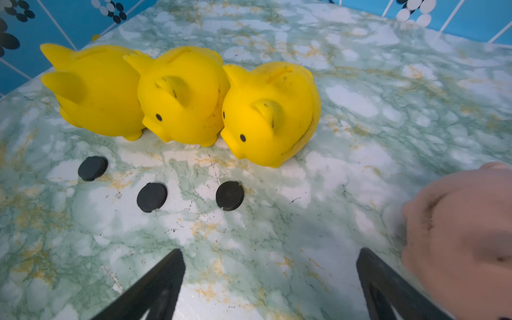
> What does the black disc near column 230, row 191 measure across?
3.5 cm
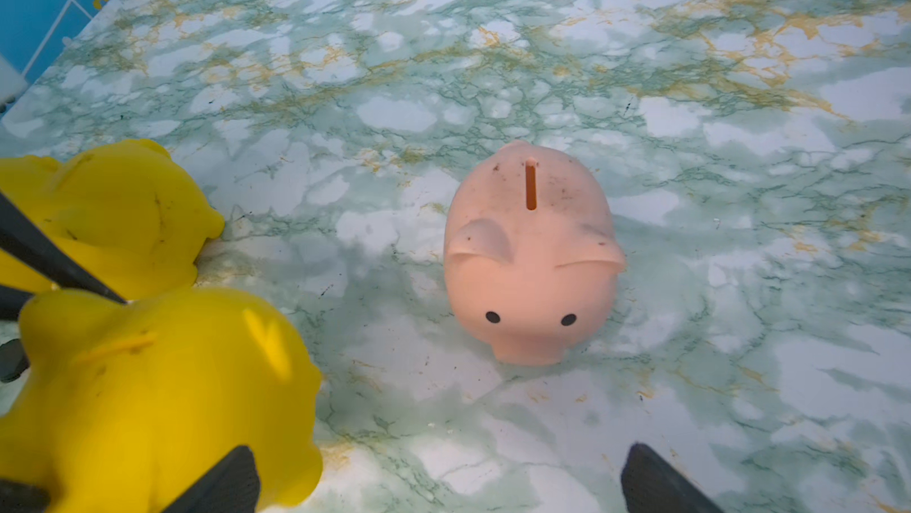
> What does the pale pink piggy bank near column 534, row 260 measure across?
9.7 cm
